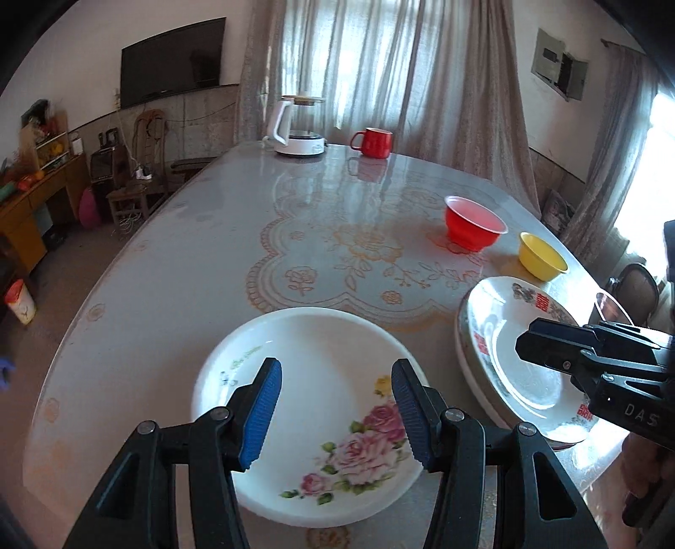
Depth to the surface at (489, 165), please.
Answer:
145.3 cm
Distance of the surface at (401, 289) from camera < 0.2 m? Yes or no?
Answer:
No
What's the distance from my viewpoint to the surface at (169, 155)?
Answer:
160.7 cm
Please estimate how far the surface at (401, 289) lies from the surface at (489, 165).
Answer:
181.8 cm
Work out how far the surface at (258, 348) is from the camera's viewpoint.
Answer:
18.4 cm
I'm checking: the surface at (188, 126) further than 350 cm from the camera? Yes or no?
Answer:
No
